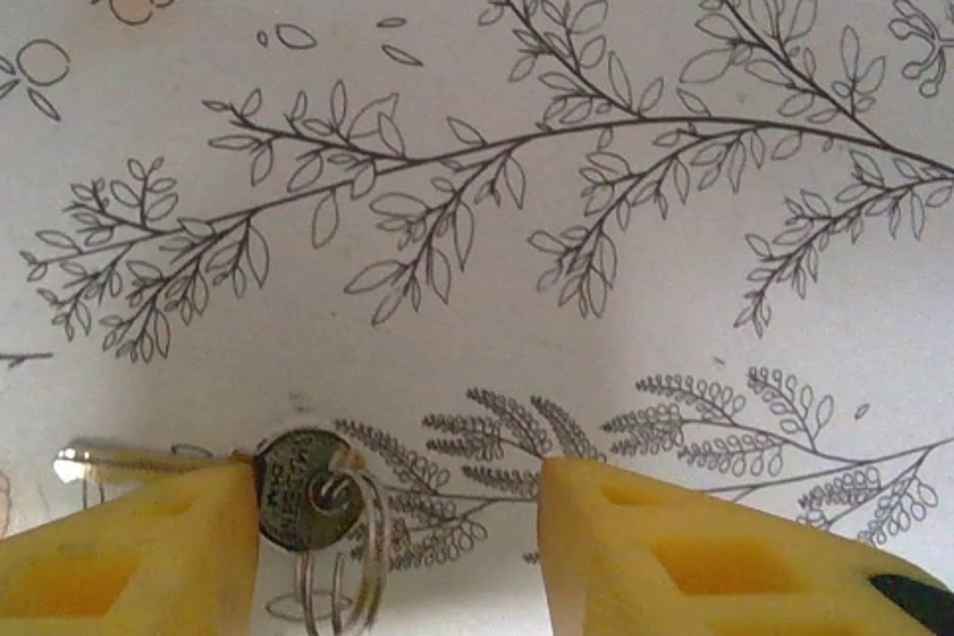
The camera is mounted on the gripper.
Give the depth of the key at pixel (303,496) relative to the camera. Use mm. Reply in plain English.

The distance between the lens and the key at pixel (303,496) is 103 mm.

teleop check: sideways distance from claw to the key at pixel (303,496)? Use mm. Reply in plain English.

The left-right offset of the key at pixel (303,496) with respect to the end effector is 13 mm left.

